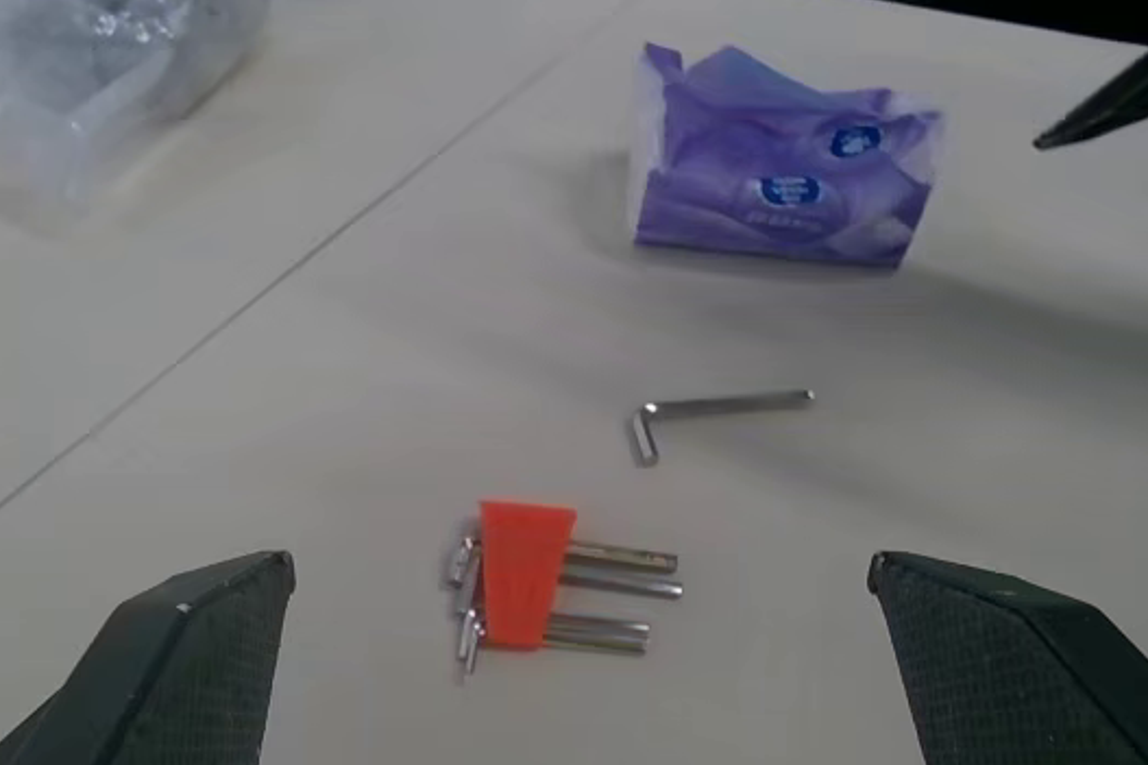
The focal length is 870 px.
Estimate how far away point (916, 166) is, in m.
0.358
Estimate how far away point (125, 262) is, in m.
0.368
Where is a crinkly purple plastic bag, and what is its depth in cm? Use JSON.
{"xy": [752, 160], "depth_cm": 36.4}
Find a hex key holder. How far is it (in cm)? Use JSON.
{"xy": [776, 399], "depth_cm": 31.5}
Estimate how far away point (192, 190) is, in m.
0.410
